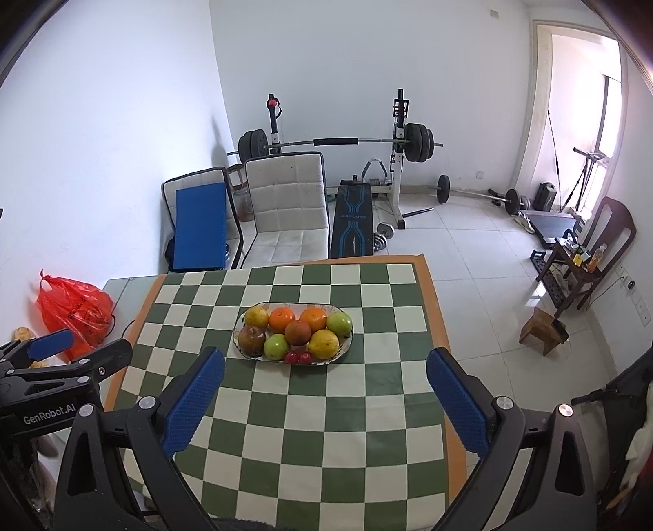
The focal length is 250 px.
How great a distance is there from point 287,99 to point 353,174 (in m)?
0.939

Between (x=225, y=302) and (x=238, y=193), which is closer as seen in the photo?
(x=225, y=302)

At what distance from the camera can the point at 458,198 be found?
2341 mm

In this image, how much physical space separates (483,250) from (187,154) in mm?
2322

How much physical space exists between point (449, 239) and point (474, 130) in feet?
3.913

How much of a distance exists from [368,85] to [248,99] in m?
1.044

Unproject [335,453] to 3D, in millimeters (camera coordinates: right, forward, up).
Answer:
(21, 387, -329)

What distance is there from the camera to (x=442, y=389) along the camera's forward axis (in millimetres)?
90

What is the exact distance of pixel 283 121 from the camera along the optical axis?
1904mm

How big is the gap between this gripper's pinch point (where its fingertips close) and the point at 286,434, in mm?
401

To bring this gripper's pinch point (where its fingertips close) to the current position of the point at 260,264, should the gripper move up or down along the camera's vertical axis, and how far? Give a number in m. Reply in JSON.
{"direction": "up", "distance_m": 0.095}

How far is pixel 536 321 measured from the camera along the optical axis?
1051 millimetres

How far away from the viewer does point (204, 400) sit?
0.284 feet

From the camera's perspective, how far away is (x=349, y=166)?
86.08 inches

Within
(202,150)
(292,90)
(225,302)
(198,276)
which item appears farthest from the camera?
(292,90)

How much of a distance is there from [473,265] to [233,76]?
252.6 centimetres

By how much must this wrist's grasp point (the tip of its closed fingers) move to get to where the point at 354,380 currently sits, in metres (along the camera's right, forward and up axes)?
(0.061, 0.361, -0.177)

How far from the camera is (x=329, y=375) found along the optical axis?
502mm

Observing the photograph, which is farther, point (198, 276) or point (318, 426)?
point (198, 276)

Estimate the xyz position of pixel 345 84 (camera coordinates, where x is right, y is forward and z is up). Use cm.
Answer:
(17.4, 165.0, 161.4)

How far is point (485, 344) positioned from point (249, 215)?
2.165 meters

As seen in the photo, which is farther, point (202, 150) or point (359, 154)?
point (359, 154)

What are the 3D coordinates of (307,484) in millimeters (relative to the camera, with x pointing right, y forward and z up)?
(-30, 345, -380)

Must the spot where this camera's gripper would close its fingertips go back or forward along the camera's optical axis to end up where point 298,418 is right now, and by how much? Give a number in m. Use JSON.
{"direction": "forward", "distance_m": 0.311}

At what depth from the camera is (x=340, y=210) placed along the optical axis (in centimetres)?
188.3

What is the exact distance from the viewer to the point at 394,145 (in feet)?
5.812

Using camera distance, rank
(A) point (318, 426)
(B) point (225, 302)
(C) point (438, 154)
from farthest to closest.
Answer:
(C) point (438, 154) > (B) point (225, 302) > (A) point (318, 426)
